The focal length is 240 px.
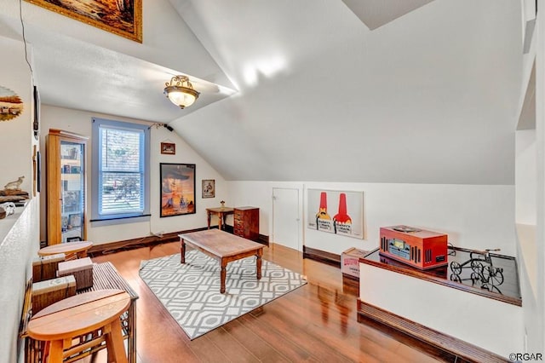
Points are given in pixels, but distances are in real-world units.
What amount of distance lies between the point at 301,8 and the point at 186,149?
435 centimetres

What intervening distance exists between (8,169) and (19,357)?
167 cm

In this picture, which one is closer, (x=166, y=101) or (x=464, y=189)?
(x=464, y=189)

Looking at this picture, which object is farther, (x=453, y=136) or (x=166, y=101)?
(x=166, y=101)

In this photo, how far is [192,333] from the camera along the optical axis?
2131 millimetres

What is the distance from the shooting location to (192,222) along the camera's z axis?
19.0 feet

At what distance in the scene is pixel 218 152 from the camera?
515cm

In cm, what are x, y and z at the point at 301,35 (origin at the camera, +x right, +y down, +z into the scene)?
(27, -133, 217)

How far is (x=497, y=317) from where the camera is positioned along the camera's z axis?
1707 mm

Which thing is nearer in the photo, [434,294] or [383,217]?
[434,294]

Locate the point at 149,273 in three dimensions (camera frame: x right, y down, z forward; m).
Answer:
(-1.78, 1.32, 3.44)

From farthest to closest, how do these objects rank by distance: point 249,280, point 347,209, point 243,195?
point 243,195 > point 347,209 > point 249,280

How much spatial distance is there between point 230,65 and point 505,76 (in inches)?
103

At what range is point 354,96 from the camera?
2.41 meters

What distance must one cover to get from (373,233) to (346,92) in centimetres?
212

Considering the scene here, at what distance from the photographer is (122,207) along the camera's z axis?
475 cm

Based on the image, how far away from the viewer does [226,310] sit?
8.18ft

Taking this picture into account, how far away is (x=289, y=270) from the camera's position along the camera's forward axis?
356cm

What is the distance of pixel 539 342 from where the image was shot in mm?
717

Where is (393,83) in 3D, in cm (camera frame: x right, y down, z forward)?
(107, -87, 211)

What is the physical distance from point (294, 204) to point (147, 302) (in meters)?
2.82

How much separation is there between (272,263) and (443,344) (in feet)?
7.78

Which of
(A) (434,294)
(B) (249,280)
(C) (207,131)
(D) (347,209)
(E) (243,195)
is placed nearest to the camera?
(A) (434,294)
